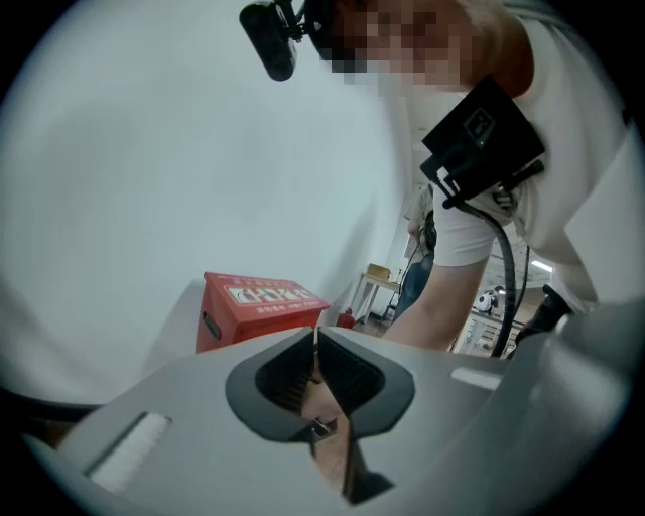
Query: Locate any box and estimate the distance from the camera (mm). If something is missing from the image, reply "NOT_FOUND".
Result: <256, 308>, 253 mm
Query: Okay, the spot at <392, 257> versus the spot at <225, 189>: which one's closer to the camera?
Result: The spot at <225, 189>, I think.
Query: Which is nearer in depth, the spot at <219, 177> or the spot at <333, 319>?
Result: The spot at <219, 177> is the nearer one.
